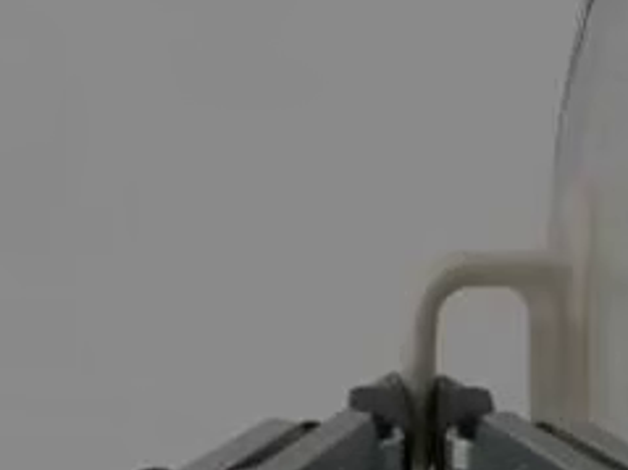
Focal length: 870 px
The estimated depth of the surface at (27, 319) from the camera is fifty-seven centimetres.
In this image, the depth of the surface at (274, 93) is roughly fifty-four centimetres.
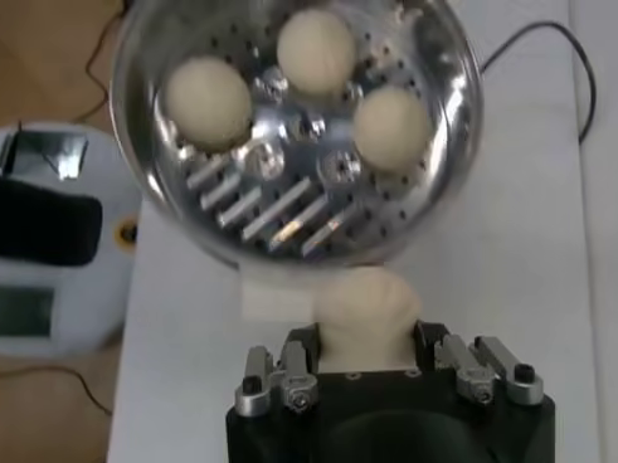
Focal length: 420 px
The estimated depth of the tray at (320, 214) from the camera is thirty-nine centimetres.
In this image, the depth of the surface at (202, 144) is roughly thirty-eight centimetres.
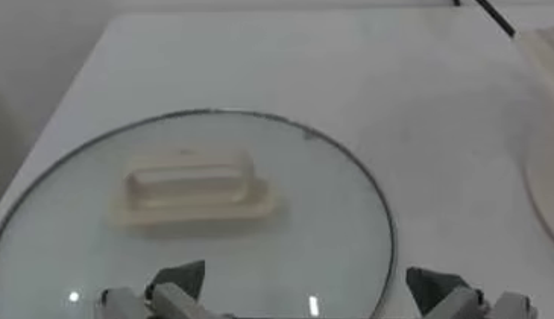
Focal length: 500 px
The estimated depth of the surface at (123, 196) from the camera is thirty-three centimetres.
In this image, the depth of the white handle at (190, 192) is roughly thirty-three centimetres.
